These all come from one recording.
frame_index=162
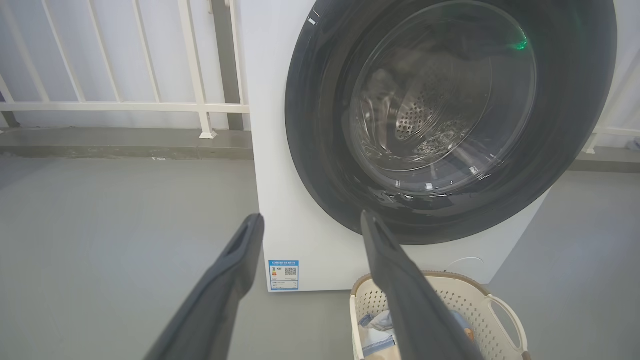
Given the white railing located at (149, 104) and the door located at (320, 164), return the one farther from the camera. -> The white railing.
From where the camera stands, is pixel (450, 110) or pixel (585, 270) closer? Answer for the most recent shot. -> Pixel (450, 110).
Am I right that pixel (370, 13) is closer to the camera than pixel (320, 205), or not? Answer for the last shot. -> Yes.
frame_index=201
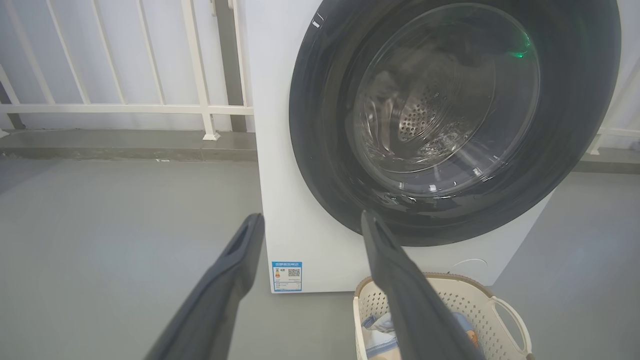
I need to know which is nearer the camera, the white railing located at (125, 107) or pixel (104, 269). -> Pixel (104, 269).
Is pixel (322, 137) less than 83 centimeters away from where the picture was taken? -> Yes.
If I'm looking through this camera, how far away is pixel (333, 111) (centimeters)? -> 35.1 centimeters.
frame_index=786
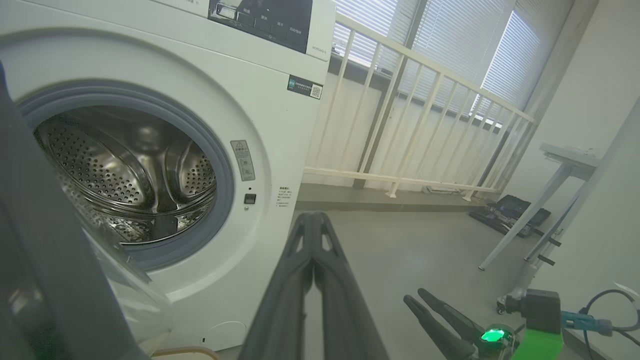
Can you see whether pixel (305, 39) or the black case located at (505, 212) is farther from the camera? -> The black case located at (505, 212).
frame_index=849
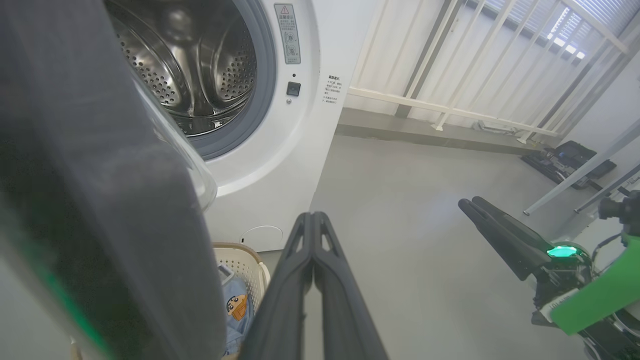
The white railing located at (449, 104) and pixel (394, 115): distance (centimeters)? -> 35.4 centimeters.
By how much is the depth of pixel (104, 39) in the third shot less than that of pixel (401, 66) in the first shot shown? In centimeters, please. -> 9.5 centimeters.
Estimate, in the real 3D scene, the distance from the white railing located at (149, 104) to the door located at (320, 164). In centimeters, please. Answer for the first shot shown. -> 90.3 centimeters.
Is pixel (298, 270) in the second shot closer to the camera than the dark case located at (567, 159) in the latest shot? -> Yes.
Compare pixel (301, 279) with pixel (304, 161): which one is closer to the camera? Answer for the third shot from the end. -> Pixel (304, 161).
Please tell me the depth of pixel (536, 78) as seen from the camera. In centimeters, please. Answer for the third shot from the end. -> 34.3 centimeters.
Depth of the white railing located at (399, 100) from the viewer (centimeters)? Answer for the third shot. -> 160.6 centimeters.
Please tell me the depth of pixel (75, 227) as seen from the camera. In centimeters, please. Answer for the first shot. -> 71.7 centimeters.
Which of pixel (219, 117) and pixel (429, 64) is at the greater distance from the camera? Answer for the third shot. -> Pixel (429, 64).
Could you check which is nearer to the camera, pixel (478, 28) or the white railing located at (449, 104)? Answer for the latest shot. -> Pixel (478, 28).
